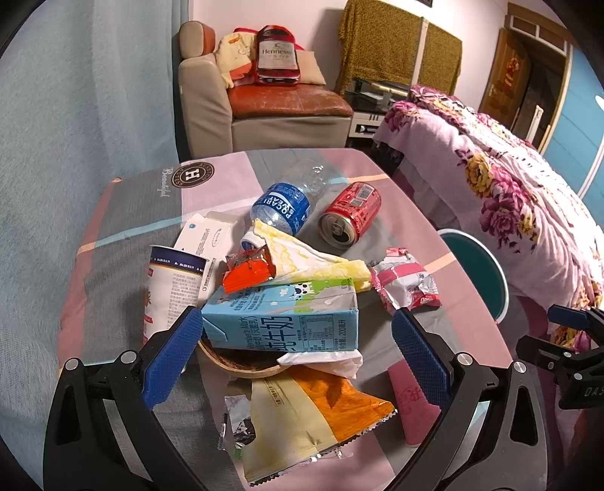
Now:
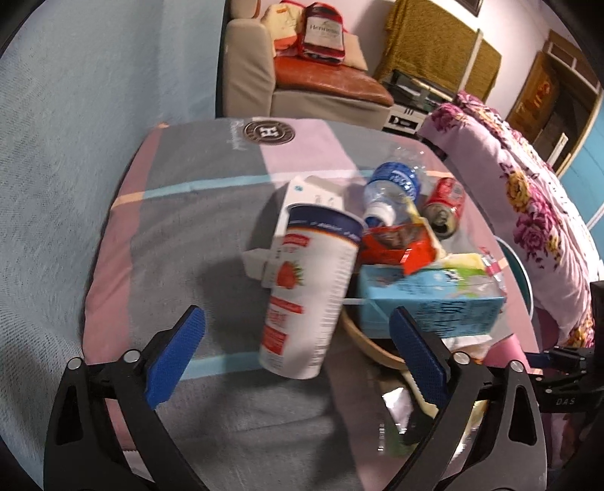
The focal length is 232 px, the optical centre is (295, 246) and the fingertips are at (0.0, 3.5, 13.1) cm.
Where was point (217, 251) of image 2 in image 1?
[136, 283]
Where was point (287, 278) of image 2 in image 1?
[146, 299]
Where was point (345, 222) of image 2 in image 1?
[175, 255]
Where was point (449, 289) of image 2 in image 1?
[284, 304]
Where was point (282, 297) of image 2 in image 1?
[145, 312]
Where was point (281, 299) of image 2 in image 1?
[144, 314]
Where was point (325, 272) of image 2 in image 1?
[163, 294]
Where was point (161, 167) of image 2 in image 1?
[109, 219]
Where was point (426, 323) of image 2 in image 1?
[255, 336]
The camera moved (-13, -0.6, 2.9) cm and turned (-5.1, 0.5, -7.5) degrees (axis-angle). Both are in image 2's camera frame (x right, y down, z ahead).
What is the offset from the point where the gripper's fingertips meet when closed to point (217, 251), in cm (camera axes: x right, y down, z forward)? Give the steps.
Match in image 1: (136, 283)
Lens distortion: too large to triangulate
Depth ~ 20.8 cm
Right of the camera ~ -7.3 cm
Down from the camera ~ 0.5 cm
Offset = (right, down, depth) - fingertips = (-7.3, 0.5, 20.8) - (0.0, 3.5, 13.1) = (-7.3, -3.0, 7.7) cm
Is that point where the fingertips would close? no
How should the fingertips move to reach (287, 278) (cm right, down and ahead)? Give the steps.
Match in image 1: (146, 299)
Lens distortion: too large to triangulate
Depth ~ 13.9 cm
Right of the camera = (x - centre x) * depth / focal length = (287 - 295) * 13.9 / 232 = -0.5 cm
Down from the camera = (y - centre y) * depth / focal length = (278 - 246) * 13.9 / 232 = 1.9 cm
Offset = (right, down, depth) - fingertips = (-0.5, 1.9, 13.9) - (0.0, 3.5, 13.1) = (-0.5, -1.6, 0.8) cm
Is that point where the fingertips would close? maybe
